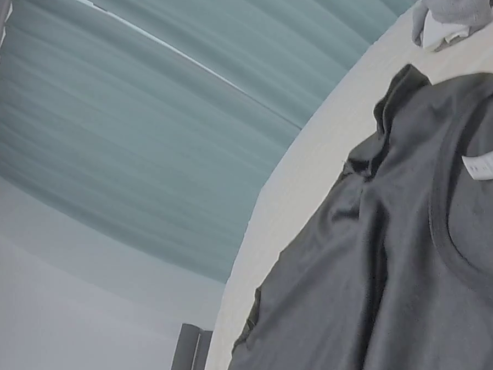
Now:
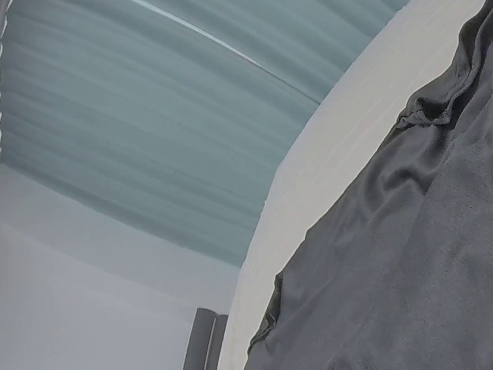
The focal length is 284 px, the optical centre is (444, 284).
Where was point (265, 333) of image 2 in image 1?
[247, 336]
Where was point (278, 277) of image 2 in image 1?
[257, 291]
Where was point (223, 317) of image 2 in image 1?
[208, 332]
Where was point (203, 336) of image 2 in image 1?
[188, 351]
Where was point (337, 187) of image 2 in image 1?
[304, 217]
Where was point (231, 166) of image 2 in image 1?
[217, 187]
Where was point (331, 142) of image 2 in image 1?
[304, 174]
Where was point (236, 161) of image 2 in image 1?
[222, 182]
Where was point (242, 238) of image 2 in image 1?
[226, 256]
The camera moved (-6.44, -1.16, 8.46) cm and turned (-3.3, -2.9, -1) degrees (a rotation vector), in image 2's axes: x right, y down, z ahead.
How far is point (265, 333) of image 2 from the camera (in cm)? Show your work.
Same point in image 1: (247, 336)
Lens distortion: too large to triangulate
Depth by eye: about 36.3 cm
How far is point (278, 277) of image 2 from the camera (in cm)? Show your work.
Same point in image 1: (257, 291)
Lens distortion: too large to triangulate
Depth by eye: about 39.9 cm
